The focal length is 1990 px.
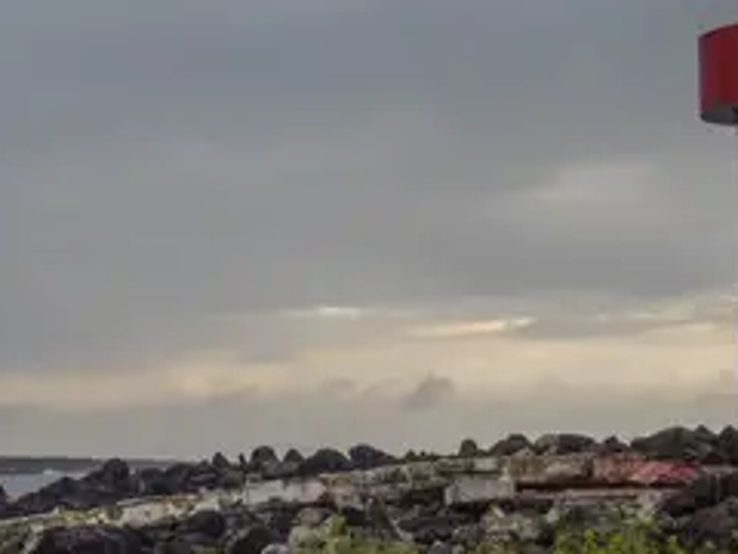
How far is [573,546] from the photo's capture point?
11079 millimetres

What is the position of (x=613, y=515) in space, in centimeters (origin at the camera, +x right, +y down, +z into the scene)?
(159, 157, 1339)

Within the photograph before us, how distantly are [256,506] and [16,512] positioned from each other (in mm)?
3683

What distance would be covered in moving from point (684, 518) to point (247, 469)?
5.50 m

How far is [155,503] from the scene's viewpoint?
15.6 m

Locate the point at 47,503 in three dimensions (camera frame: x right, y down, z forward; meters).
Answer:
(-2.95, 2.09, 18.18)

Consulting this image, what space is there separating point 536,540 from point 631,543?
8.62 ft

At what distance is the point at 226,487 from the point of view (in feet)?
53.1

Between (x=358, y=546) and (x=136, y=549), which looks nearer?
(x=358, y=546)

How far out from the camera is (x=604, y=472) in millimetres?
14731

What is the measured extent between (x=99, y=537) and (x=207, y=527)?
61.6 inches

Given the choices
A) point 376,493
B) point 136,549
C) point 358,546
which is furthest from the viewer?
point 376,493

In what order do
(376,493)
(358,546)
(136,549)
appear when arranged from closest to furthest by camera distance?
(358,546) → (136,549) → (376,493)

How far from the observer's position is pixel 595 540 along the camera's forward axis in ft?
36.1

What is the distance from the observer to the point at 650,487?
47.3 feet

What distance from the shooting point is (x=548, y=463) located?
48.5 feet

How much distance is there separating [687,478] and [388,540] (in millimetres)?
2759

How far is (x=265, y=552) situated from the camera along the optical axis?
40.8 ft

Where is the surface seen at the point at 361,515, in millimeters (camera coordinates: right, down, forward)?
(-60, 1685, 14184)

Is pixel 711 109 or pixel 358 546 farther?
pixel 711 109

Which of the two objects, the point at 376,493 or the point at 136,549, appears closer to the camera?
the point at 136,549

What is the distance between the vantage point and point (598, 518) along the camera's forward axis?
43.9 ft

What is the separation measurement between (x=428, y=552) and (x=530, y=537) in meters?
1.19
